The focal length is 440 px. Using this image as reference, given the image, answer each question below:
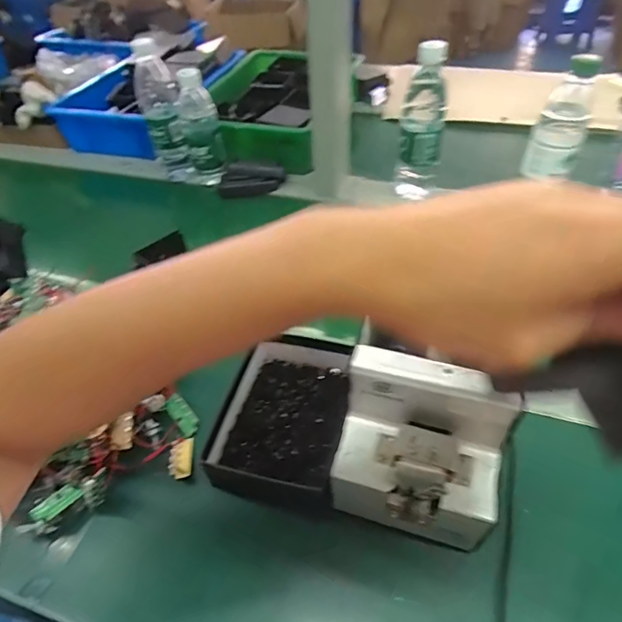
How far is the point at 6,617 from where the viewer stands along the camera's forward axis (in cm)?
91.9

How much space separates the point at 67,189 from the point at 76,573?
1026mm

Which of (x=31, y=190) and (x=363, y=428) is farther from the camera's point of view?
(x=31, y=190)

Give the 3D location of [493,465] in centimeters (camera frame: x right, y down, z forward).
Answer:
(14.0, 11.8, 33.8)

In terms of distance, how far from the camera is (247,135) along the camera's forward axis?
0.781 m

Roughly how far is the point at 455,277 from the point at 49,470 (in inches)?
16.96

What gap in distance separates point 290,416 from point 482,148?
0.861 meters

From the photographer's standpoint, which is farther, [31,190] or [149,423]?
[31,190]

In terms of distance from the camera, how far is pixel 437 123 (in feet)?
2.195

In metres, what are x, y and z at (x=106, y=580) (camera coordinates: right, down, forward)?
(-0.181, 0.239, 0.390)

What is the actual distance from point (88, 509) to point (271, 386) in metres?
0.204

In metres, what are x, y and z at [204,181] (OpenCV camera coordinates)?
(-0.210, -0.254, 0.869)

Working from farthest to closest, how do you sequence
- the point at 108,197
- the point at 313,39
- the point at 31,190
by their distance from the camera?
the point at 108,197 > the point at 31,190 > the point at 313,39

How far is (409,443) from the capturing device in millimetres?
336

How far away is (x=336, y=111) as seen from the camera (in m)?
0.677

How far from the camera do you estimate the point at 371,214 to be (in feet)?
0.546

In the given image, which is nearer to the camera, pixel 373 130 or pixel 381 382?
pixel 381 382

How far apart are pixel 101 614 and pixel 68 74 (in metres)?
1.212

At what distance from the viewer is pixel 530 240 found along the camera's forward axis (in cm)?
14.0

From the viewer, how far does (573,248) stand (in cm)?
13.5

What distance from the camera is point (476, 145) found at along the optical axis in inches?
40.50

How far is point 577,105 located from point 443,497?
536 mm

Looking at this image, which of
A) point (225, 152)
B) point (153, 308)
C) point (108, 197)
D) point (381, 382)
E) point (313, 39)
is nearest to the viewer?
point (153, 308)
